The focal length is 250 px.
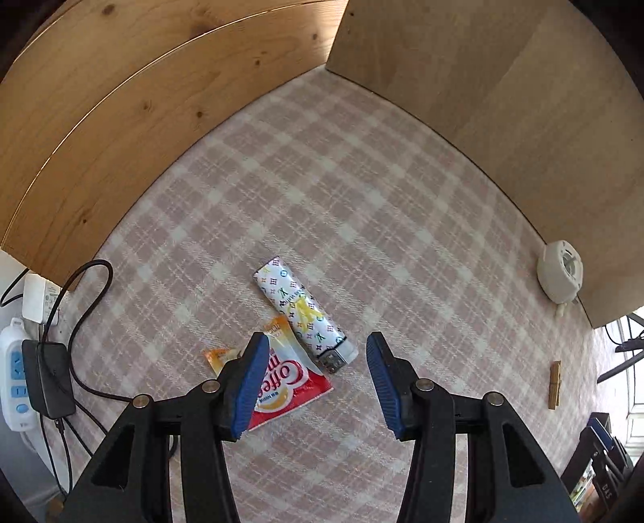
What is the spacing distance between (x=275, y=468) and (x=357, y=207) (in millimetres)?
199

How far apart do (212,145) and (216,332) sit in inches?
6.04

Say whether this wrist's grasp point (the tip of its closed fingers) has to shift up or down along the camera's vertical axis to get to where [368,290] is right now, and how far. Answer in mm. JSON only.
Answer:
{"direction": "up", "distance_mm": 23}

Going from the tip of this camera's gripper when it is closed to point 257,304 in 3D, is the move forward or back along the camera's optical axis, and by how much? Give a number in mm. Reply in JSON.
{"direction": "forward", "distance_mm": 24}

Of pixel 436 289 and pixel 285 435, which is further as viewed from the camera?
pixel 436 289

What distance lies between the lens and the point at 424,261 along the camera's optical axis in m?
0.18

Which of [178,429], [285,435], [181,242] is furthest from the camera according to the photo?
[181,242]

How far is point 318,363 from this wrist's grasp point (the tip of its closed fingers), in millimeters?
29

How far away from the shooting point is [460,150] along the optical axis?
0.22 meters

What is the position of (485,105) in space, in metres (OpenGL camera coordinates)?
(0.167, 0.167, -0.161)

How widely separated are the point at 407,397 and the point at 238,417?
5.3 cm

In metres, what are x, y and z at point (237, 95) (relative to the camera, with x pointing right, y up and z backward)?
(-0.073, 0.159, -0.171)

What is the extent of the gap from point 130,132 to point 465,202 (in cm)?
28.7

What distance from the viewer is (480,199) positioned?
0.20 metres

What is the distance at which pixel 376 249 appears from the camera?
0.17 m

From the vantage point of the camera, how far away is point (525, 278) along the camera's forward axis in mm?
190

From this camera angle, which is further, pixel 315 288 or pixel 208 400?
pixel 315 288

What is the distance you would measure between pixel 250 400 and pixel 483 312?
0.625 ft

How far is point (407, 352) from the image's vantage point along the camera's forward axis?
159mm

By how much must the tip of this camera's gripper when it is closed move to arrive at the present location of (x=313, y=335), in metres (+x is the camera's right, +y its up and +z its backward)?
(-0.003, -0.003, -0.015)

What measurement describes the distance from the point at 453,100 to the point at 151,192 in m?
0.30

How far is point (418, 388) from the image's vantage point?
70mm

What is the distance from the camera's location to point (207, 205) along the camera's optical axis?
0.17m

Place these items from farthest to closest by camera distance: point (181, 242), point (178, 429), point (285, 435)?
1. point (181, 242)
2. point (285, 435)
3. point (178, 429)

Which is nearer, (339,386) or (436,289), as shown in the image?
(339,386)

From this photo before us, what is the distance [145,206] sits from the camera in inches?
6.28

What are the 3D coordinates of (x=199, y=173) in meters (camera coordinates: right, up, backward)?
(-0.096, 0.080, -0.172)
